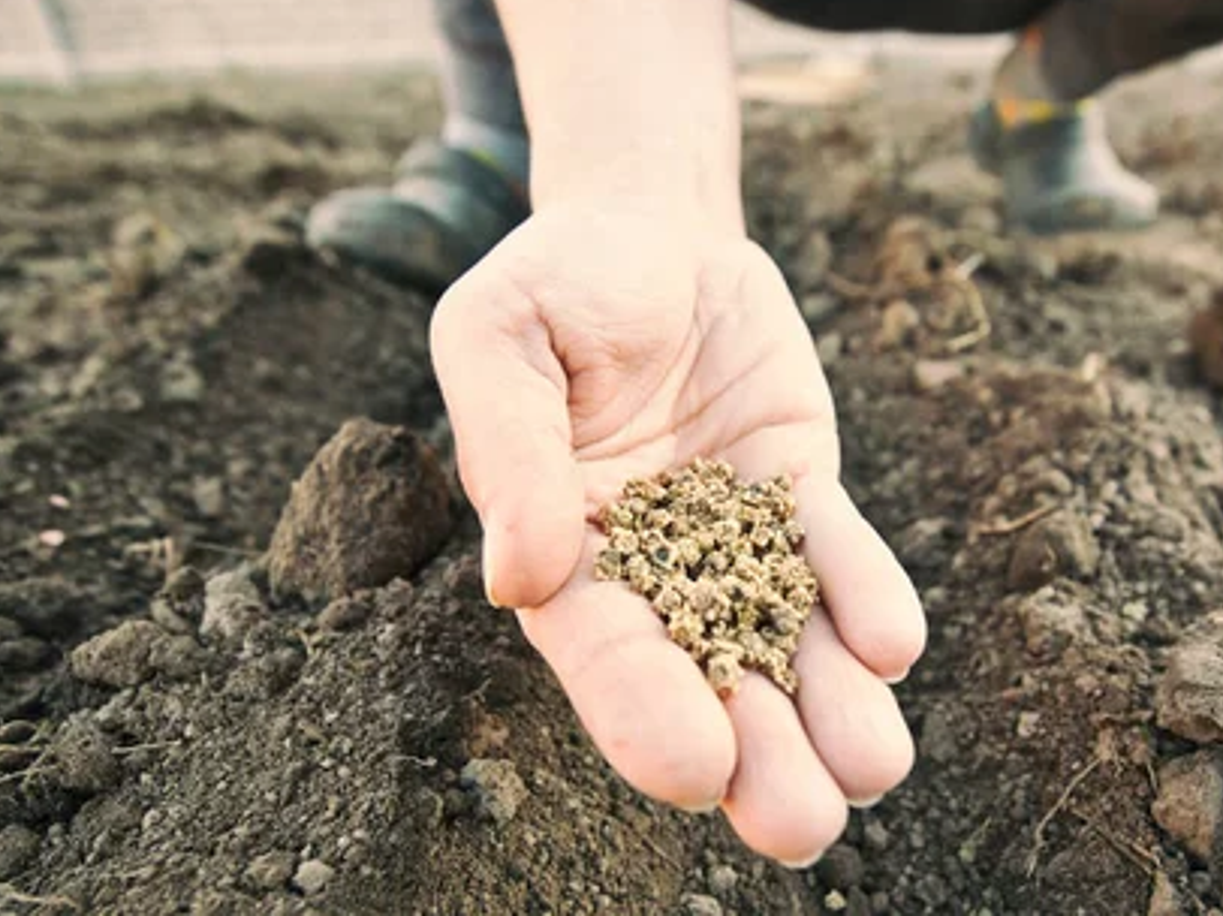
In this image, the depth of the shoe seen at (423, 218) is roughly thirty-four inches.
The camera sees point (953, 504) at a depth of twenty-seven inches.
The distance from the camera to point (390, 567) exceeds that to point (766, 664) by four inches.
Measured point to point, point (766, 664) and the shoe seen at (423, 218) are nineteen inches apart.
Looking through the camera, point (215, 721) is about twenty-one inches away.
